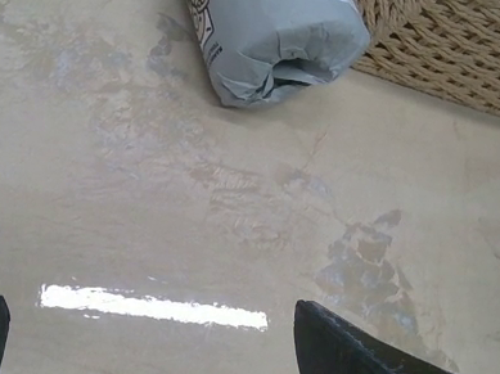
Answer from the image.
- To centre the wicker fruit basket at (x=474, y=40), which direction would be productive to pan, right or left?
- Right.
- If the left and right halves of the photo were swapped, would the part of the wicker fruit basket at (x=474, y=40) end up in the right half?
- No.
